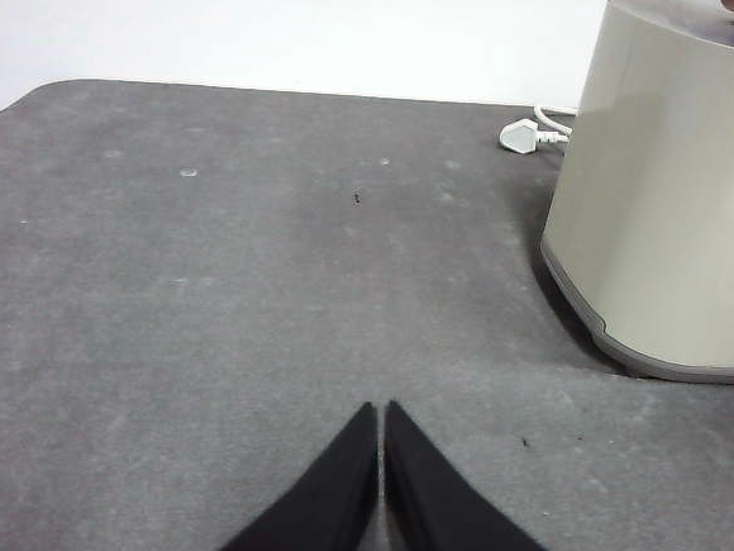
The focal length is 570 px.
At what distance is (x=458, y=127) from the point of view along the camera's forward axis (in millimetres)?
644

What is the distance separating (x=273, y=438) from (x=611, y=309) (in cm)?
18.4

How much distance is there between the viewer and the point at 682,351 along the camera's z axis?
11.28 inches

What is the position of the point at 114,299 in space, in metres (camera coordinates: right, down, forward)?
(-0.148, 0.014, 0.342)

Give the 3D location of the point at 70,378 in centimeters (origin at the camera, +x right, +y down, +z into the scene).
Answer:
(-14.6, 5.0, 28.7)

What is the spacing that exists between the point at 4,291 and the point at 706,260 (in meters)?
0.374

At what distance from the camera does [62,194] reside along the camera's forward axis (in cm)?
44.4

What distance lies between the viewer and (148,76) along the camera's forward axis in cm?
68.1

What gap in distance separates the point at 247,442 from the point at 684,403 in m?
0.225

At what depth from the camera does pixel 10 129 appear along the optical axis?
0.541 metres

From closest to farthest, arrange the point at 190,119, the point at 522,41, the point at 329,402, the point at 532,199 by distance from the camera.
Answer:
1. the point at 329,402
2. the point at 532,199
3. the point at 190,119
4. the point at 522,41

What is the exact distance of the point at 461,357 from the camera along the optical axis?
1.046ft

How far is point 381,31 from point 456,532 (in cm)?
67.6

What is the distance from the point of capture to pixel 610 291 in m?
0.300

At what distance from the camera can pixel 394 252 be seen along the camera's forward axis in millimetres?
409

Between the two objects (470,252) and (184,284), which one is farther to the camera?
(470,252)

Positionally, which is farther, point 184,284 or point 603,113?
point 184,284

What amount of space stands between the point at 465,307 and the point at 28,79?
594 mm

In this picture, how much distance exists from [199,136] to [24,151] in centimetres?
14.6

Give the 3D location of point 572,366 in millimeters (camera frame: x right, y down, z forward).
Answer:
(115, 51, 319)

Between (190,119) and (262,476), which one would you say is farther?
(190,119)

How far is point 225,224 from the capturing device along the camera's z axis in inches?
16.73

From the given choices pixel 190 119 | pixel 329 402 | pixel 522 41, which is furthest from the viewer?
pixel 522 41
